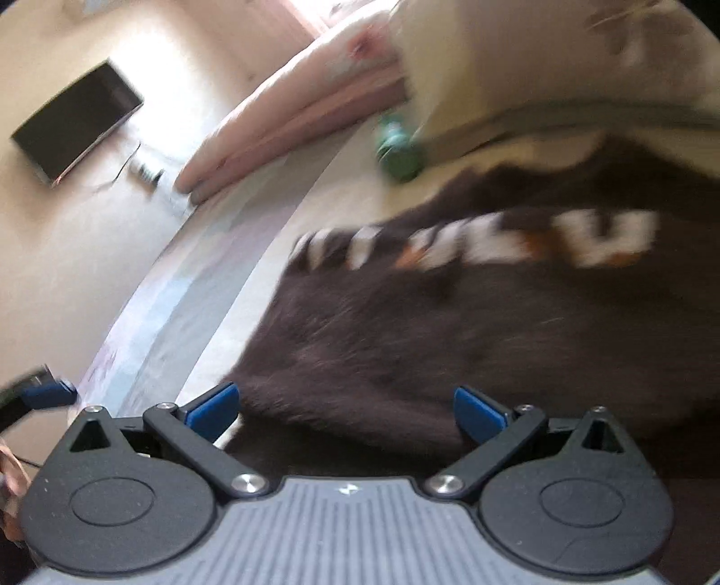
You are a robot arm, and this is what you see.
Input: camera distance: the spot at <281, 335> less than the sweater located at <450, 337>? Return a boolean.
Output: False
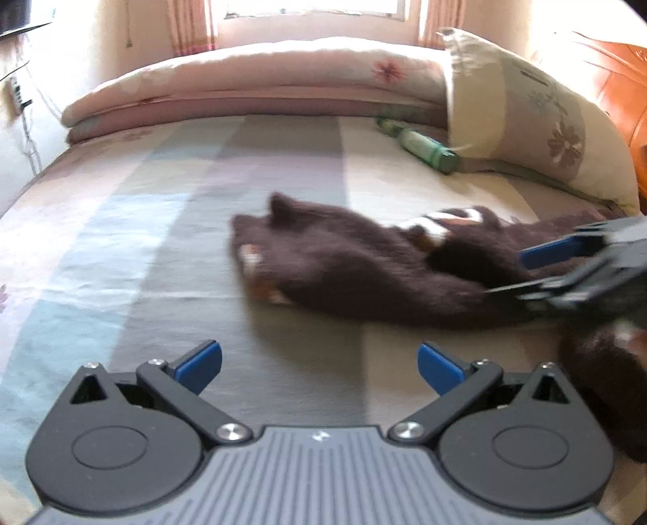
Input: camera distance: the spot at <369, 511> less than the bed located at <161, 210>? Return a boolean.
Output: True
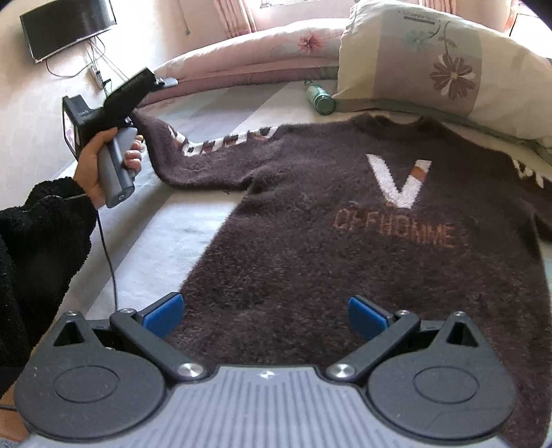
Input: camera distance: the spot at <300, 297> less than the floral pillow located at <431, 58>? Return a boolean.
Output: True
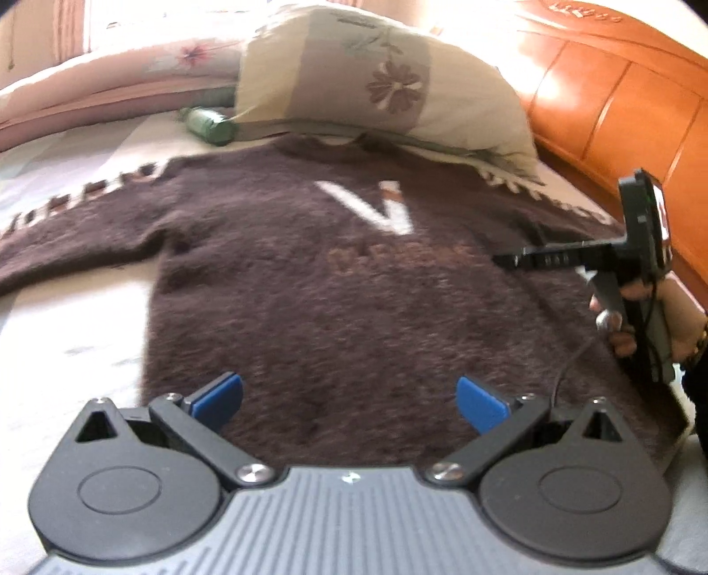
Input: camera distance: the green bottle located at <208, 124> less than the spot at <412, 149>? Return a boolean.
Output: True
